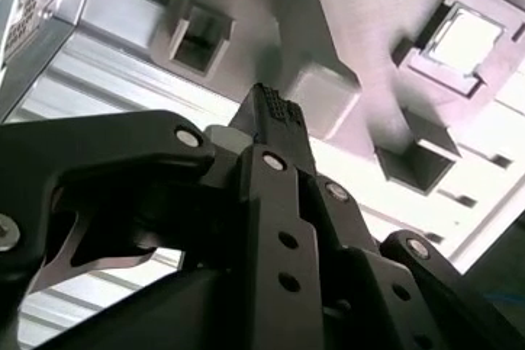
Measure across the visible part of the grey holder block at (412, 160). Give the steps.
Actual size ≈ 4.9 cm
Endpoints: (396, 182), (439, 125)
Apparent size = √((439 − 396)² + (182 − 125)²) = 71 px
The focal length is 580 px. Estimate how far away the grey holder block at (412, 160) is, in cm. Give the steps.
Depth = focal length × actual size / apparent size = 580 × 4.9 / 71 = 40.0 cm
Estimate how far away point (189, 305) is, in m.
0.08
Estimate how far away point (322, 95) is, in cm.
23.1
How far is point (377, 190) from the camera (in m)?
0.43
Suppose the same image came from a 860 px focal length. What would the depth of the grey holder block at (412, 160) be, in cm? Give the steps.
Depth = focal length × actual size / apparent size = 860 × 4.9 / 71 = 59.4 cm
